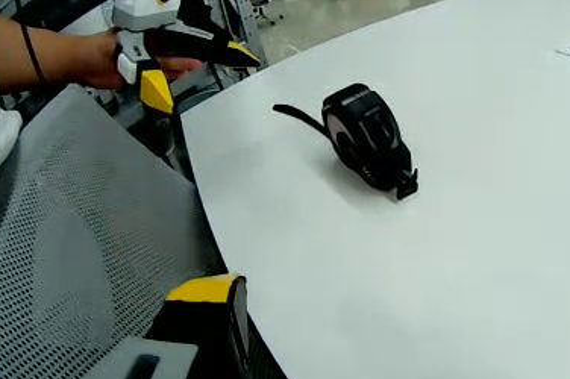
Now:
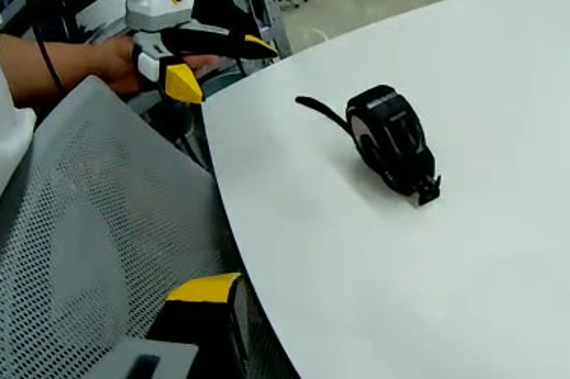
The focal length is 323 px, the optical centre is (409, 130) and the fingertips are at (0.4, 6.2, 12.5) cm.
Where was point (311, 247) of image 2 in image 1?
[292, 246]
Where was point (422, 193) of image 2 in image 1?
[400, 187]
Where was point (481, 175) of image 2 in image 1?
[458, 170]
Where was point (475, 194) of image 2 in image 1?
[453, 189]
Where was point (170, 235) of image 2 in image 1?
[153, 239]
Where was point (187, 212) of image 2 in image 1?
[169, 216]
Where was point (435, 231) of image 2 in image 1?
[414, 226]
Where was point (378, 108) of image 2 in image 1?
[352, 104]
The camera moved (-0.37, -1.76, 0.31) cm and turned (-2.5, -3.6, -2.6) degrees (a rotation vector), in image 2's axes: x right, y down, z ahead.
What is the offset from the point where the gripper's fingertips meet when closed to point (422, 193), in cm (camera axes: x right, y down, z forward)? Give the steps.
In image 1: (400, 187)
Lens distortion: small
Corrected for the turn = (400, 187) rotated by (2.5, 3.6, 2.6) degrees = (418, 173)
Parallax in y = 173 - 193 = -20 px
Pixels from centre = 173 - 130 = 43 px
Depth = (focal length · move down - pixels from centre · move ahead) / parallax = (323 · (-1.76) - 43 · 0.31) / (-20) = (-568.48 - 13.33) / (-20) = -581.81 / (-20) = 29.1 cm
Right of the camera = (x - centre x) · depth / focal length = (422 - 409) · 29.1 / 323 = 1.2 cm
Down from the camera = (y - centre y) · depth / focal length = (193 - 130) · 29.1 / 323 = 5.7 cm
Offset = (right, down, depth) - fingertips = (1.2, 5.7, 29.1) - (0.4, 6.2, 12.5) = (0.8, -0.5, 16.6) cm
Would the fingertips close on that exact spot? no
